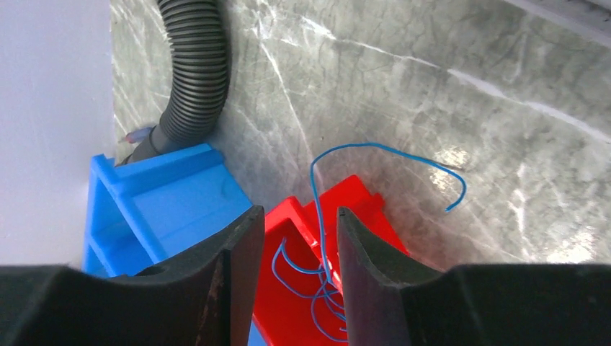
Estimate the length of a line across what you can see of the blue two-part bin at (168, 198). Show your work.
Actual span ≈ 16.9 cm
Edges: (87, 218), (249, 201)
Span in pixels = √((249 − 87)² + (218 − 201)²) = 163 px
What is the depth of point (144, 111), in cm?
41.4
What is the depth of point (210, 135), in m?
0.339
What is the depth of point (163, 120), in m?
0.301
